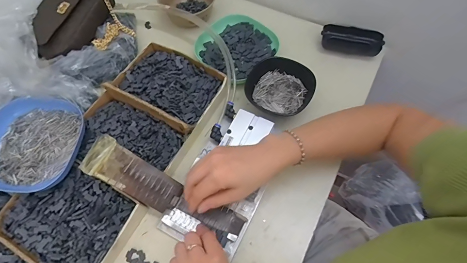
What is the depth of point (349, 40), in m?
0.52
